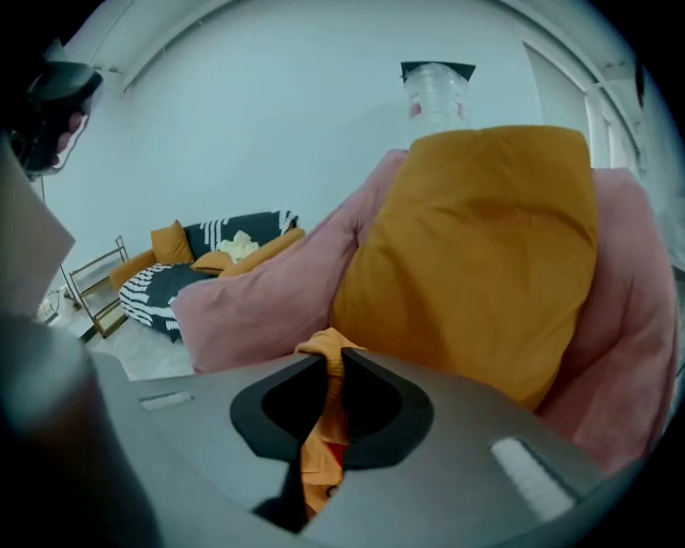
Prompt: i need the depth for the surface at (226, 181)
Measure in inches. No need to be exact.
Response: 36 inches

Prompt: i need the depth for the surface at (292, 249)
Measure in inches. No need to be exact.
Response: 14 inches

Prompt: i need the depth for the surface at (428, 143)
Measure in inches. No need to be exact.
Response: 11 inches

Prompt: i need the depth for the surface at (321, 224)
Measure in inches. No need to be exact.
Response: 15 inches

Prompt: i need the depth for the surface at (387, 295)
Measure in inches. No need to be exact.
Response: 9 inches

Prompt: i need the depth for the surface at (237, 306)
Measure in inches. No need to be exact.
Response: 9 inches

